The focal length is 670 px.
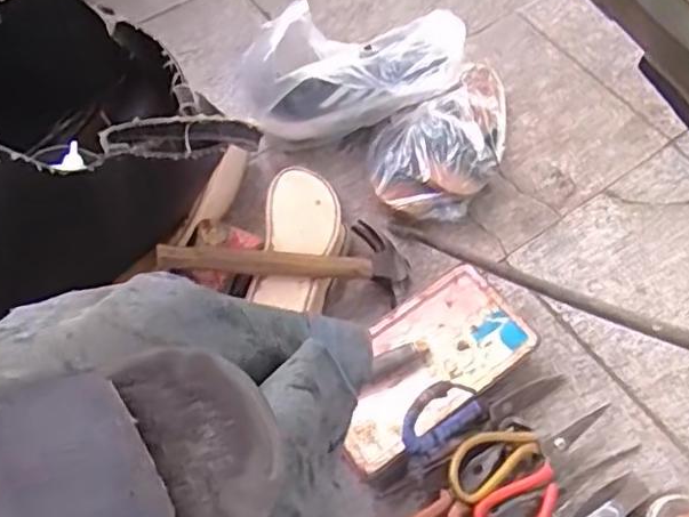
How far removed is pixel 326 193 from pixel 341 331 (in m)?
0.394

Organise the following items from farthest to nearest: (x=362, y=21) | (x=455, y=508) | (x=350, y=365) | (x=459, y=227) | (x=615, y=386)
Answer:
1. (x=362, y=21)
2. (x=459, y=227)
3. (x=615, y=386)
4. (x=455, y=508)
5. (x=350, y=365)

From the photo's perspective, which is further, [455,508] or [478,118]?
[478,118]

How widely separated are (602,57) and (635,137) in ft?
0.432

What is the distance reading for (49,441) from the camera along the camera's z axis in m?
0.226

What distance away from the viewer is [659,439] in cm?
66.4

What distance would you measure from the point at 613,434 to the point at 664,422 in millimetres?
55

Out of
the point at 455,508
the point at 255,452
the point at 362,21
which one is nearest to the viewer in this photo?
the point at 255,452

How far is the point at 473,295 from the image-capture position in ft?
2.266

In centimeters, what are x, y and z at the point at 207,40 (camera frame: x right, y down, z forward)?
(-18.9, -30.1, 92.0)

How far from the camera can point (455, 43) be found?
77.6 centimetres

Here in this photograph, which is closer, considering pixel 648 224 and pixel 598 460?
pixel 598 460

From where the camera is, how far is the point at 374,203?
78.5 centimetres

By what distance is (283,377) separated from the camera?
1.008ft

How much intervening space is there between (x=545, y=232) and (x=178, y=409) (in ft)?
2.044

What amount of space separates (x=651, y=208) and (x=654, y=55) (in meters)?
0.528

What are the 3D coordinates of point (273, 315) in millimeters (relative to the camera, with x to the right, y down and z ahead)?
(-36, 29, 337)

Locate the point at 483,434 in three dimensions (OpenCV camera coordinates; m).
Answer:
(0.132, 0.167, 0.638)

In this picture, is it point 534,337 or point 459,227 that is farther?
point 459,227

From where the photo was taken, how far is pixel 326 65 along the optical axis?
28.55 inches

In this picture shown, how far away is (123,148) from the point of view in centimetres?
55.2

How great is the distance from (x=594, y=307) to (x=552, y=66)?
0.499 m

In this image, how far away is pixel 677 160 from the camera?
0.820m
